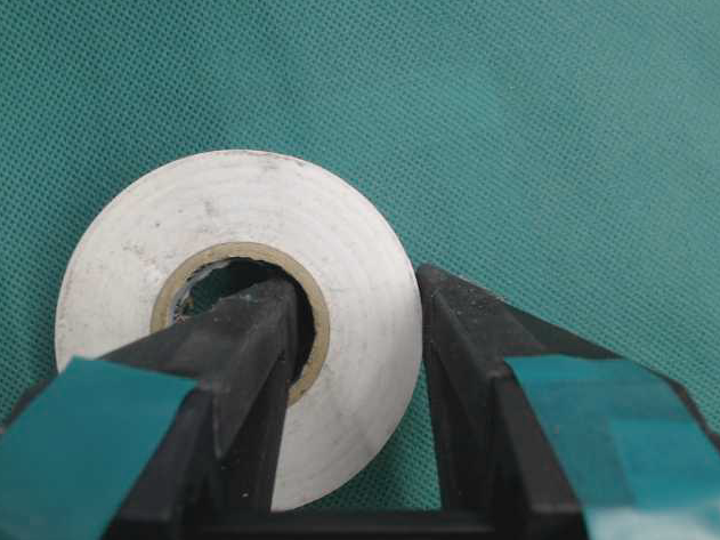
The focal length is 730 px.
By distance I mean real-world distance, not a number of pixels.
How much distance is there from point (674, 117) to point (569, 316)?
0.170 feet

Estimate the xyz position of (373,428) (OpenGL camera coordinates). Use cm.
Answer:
(0.3, -3.1, -14.3)

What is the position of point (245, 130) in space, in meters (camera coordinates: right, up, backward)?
(-0.026, 0.031, -0.163)

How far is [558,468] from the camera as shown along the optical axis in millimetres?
72

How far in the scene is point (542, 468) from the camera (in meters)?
0.072

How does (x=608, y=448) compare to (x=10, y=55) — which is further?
(x=10, y=55)

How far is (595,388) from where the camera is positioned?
84mm

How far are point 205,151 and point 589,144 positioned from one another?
8.7cm

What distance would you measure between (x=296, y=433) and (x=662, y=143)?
0.105 meters

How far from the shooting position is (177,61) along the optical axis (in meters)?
0.162

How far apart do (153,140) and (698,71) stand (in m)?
0.125

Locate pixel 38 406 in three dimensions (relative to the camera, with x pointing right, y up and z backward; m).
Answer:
(-0.035, -0.015, -0.077)

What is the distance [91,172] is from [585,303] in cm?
11.6

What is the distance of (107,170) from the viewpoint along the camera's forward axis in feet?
0.530

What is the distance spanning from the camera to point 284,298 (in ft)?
0.423

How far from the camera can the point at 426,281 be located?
0.452 feet

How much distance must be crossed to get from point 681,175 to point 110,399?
13.9 centimetres

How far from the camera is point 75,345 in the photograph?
13.6 cm

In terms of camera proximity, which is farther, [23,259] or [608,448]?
[23,259]

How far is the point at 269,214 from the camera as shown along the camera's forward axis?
0.135 metres

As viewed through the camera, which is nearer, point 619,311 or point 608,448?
point 608,448
